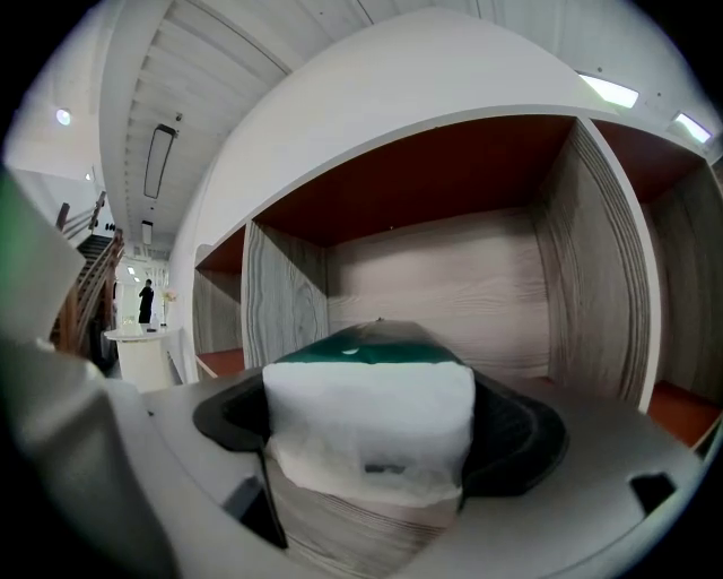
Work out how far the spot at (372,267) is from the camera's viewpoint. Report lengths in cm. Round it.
~23 cm
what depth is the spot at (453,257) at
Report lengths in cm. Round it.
~18 cm
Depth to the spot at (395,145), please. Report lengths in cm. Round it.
~9 cm
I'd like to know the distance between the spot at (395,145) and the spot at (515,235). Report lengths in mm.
~162 mm
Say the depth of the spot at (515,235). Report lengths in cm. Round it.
~15 cm
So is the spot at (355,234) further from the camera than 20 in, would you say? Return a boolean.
False
